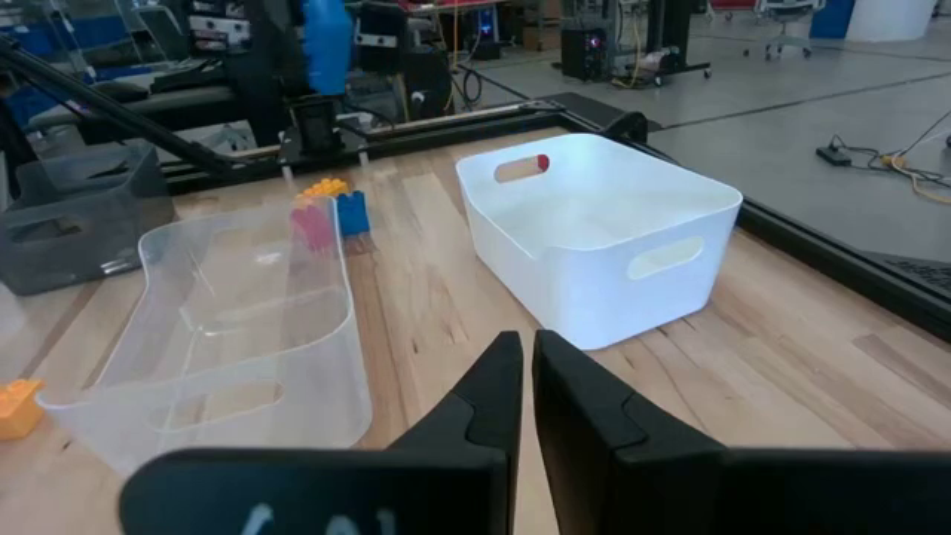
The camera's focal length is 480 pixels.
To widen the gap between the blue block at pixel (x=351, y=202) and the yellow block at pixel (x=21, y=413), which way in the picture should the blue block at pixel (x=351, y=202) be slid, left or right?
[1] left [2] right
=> 2
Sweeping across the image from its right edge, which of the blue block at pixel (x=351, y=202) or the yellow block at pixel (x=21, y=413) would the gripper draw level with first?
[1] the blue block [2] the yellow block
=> 1
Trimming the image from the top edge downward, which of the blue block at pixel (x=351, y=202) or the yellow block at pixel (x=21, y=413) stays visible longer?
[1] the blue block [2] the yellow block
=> 2
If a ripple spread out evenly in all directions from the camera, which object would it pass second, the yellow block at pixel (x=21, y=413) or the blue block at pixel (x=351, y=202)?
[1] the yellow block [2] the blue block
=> 2
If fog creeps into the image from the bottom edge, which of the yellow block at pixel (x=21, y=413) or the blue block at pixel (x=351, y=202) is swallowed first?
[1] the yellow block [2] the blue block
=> 1
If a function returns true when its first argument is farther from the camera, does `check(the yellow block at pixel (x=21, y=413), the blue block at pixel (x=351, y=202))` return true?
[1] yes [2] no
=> 2
